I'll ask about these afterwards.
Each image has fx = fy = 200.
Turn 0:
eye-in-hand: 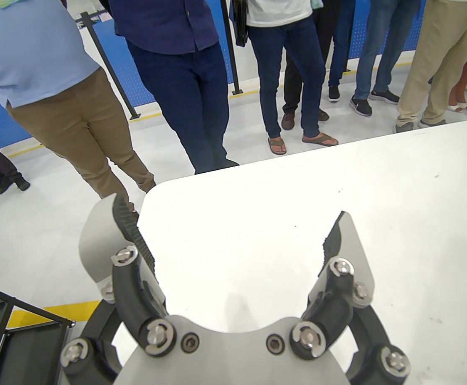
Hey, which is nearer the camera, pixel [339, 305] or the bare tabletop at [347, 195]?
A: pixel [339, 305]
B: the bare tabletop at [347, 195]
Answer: A
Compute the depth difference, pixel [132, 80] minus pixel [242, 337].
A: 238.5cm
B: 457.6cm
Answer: A
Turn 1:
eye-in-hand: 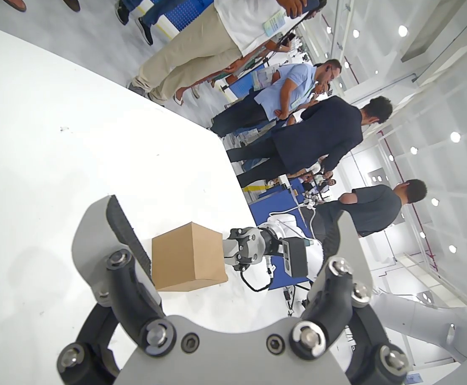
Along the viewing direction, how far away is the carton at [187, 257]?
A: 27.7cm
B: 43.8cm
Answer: A
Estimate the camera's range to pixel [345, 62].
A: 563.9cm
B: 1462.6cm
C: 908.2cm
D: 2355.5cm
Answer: A
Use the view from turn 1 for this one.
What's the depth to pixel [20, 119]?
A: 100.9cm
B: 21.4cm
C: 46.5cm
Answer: B
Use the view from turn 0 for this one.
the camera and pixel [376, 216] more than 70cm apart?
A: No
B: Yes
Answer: A
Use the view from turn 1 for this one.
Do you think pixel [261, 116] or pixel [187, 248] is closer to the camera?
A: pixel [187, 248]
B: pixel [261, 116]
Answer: A
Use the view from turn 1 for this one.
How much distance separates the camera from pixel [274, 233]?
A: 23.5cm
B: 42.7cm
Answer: B
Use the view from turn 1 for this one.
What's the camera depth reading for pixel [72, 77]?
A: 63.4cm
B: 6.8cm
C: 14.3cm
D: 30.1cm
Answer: D
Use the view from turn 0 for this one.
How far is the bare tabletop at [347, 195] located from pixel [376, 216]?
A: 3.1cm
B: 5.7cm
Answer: B
